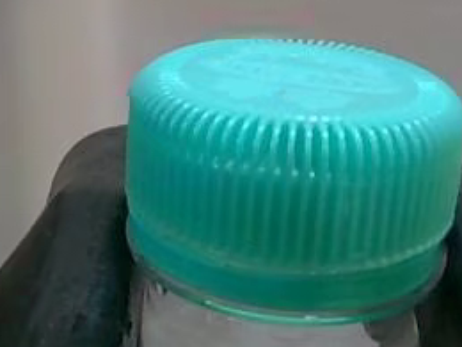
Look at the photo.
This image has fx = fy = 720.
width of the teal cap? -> Just about 0.031m.
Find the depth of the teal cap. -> The depth is 0.057m.
